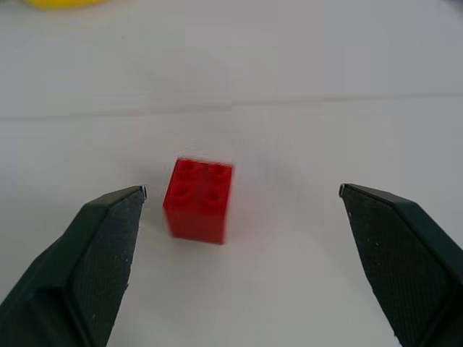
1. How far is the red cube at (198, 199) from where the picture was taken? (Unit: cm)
About 13.9 cm.
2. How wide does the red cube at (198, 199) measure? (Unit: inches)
I'd say 1.3 in.
